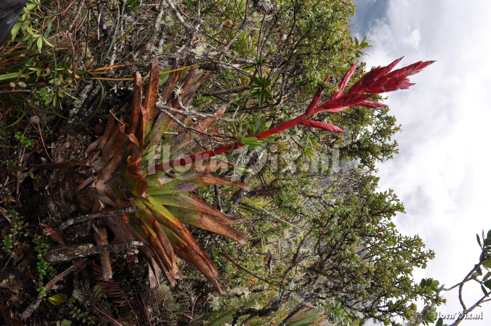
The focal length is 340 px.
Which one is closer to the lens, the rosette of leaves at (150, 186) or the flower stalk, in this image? That's the flower stalk.
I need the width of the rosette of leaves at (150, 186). Somewhere near 567 mm.
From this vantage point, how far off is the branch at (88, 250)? I'd say 854 mm.
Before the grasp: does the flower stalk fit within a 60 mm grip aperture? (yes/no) no
